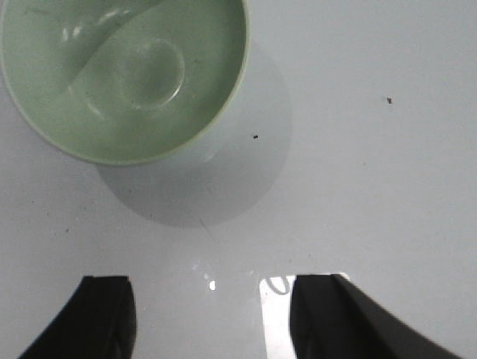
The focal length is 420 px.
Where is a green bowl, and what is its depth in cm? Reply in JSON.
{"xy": [119, 81], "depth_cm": 28.6}
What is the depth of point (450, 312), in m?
0.270
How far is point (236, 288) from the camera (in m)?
0.278
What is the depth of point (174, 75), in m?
0.280
